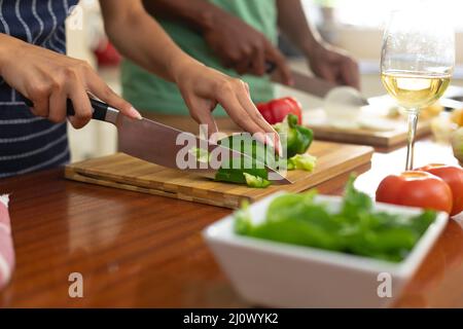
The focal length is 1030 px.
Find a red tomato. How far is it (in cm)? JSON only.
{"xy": [416, 191], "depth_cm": 101.0}
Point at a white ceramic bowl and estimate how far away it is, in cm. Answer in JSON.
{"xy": [312, 265], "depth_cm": 79.6}
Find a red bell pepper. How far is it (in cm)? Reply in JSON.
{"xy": [281, 110], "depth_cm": 143.5}
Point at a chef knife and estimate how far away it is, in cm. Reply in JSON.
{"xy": [163, 142], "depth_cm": 114.9}
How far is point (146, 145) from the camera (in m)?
1.161
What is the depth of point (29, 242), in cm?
97.4
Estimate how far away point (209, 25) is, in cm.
162.3
